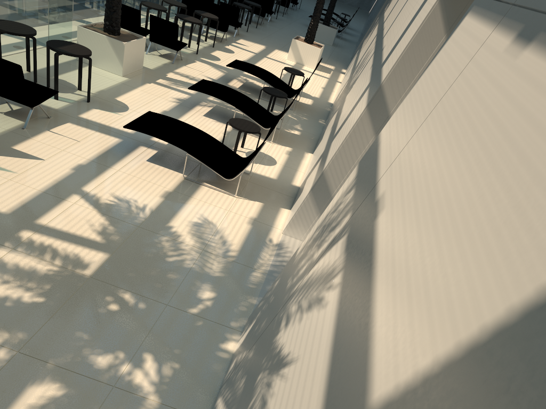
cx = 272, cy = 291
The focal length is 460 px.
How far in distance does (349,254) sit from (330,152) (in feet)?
13.4

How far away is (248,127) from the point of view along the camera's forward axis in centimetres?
782

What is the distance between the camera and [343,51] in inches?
788

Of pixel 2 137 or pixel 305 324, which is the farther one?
pixel 2 137

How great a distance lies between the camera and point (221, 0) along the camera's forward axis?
18.6 meters

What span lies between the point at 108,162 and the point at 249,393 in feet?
16.3

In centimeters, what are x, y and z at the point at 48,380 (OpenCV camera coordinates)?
(-175, 70, 362)

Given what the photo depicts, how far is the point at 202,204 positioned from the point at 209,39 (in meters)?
10.4

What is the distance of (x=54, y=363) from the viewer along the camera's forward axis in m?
3.75

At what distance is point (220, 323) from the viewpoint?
4.68m

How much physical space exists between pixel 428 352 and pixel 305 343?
44.9 inches

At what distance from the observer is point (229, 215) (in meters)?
6.40

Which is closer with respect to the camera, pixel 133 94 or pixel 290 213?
pixel 290 213

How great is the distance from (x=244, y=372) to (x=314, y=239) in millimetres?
1171

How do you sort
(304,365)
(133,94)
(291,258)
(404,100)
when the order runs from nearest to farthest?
(304,365) → (404,100) → (291,258) → (133,94)

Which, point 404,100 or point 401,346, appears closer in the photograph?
point 401,346

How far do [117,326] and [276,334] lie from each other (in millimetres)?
1890

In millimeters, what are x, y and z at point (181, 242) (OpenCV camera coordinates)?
(-1099, -581, 5586)

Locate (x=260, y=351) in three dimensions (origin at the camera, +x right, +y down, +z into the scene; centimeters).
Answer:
(-9, 42, 324)

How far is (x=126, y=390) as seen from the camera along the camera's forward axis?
376 centimetres

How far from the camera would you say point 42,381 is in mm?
3604

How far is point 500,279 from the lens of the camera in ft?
3.50

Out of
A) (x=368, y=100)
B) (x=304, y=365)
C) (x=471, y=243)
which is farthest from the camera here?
(x=368, y=100)
